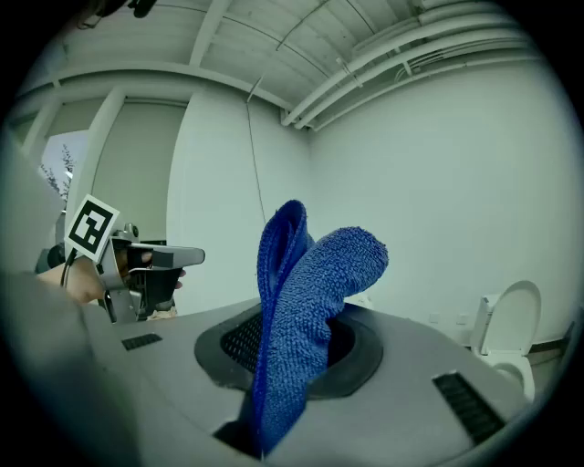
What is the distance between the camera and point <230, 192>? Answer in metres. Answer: 1.071 metres
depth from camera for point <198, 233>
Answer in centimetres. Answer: 89.7 centimetres
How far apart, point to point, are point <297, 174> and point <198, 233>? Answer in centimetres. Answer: 123.4 centimetres
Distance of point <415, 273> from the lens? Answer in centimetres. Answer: 90.8 centimetres
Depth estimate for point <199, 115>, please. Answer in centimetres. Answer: 87.9 centimetres
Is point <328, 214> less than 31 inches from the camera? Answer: no
